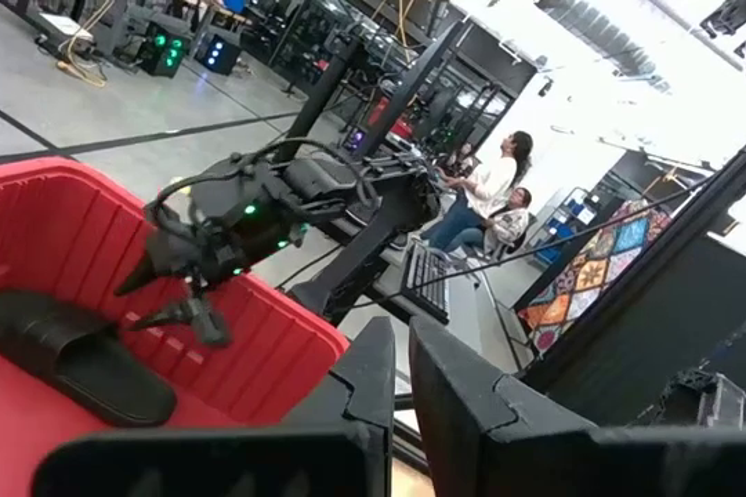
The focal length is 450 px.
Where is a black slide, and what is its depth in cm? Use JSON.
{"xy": [50, 336], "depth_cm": 49.2}
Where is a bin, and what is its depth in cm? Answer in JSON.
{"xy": [29, 225], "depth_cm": 51.7}
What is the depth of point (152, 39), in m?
4.487
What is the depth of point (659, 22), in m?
3.557
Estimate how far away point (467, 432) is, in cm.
6.6
